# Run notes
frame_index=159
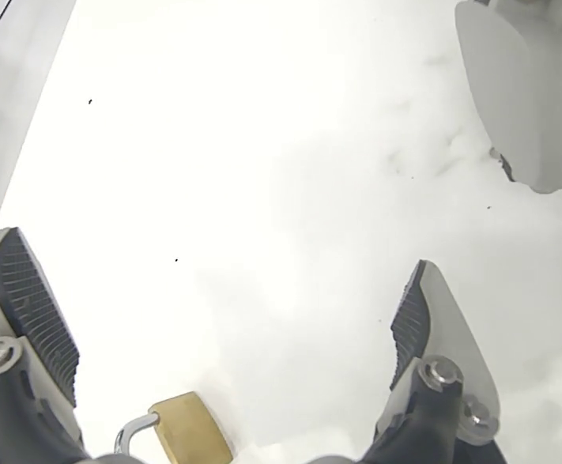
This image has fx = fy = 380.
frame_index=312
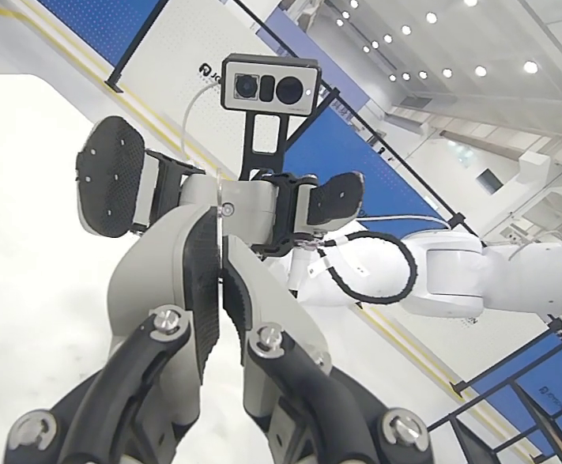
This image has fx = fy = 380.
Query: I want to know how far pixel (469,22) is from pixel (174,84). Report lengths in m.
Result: 4.754
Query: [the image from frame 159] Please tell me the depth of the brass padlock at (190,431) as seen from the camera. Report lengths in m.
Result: 0.194
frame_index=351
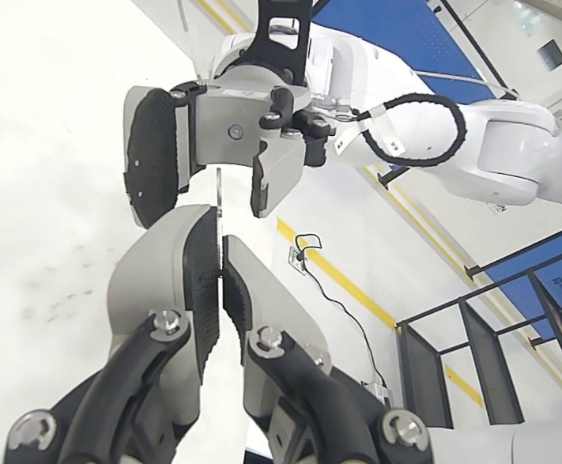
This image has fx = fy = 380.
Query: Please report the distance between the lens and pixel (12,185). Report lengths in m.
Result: 0.282
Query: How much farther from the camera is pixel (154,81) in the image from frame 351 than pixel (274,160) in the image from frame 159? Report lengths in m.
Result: 0.314
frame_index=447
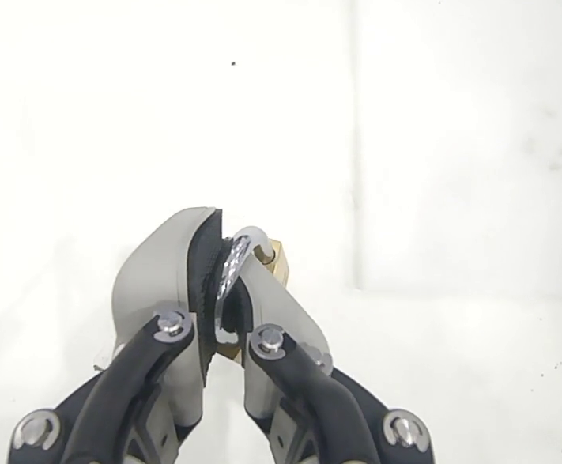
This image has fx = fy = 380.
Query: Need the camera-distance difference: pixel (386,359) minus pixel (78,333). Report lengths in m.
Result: 0.032
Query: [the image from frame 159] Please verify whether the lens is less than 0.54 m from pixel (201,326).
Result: yes
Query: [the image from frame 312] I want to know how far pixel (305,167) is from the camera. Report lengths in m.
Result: 3.400
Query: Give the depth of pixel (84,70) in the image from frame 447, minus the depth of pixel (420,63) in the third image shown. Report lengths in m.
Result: -2.937
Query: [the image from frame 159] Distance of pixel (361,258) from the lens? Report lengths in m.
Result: 0.185
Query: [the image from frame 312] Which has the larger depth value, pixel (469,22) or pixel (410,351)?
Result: pixel (469,22)
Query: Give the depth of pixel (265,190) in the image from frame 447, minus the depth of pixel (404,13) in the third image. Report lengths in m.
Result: -2.717
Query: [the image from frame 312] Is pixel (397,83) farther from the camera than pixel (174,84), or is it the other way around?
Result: pixel (397,83)
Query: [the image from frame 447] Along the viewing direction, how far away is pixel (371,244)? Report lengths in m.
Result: 0.186
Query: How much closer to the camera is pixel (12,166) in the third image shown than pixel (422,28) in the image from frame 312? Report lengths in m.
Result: 6.285
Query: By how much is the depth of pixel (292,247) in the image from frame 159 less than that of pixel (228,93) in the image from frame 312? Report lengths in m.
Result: 0.058
